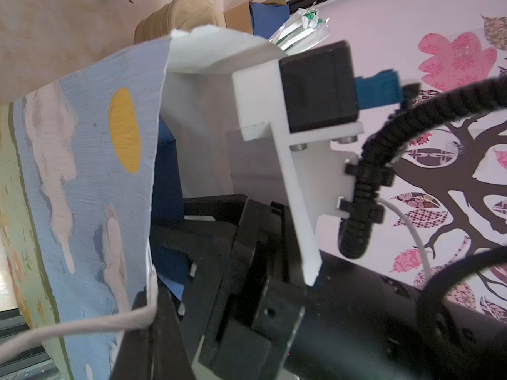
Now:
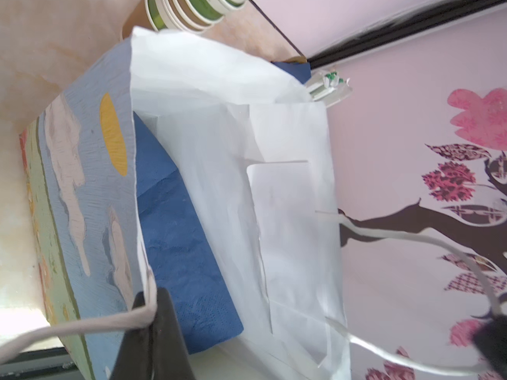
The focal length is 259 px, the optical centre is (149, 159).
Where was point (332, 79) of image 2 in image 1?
[311, 19]
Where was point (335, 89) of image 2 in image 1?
[313, 30]
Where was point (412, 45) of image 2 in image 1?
out of view
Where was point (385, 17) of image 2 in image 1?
out of view
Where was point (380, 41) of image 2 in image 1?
out of view
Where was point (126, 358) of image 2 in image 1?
on the gripper
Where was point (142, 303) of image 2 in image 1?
on the gripper
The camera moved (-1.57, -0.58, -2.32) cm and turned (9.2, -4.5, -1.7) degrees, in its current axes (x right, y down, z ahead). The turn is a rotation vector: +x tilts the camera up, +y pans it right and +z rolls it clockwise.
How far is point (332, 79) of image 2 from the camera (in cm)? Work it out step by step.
In image 1: (311, 19)
Lens distortion: small, but non-square pixels can throw off triangulation
Depth ≈ 41.4 cm
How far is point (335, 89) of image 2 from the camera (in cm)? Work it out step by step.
In image 1: (313, 30)
Lens distortion: small, but non-square pixels can throw off triangulation
Depth ≈ 41.6 cm
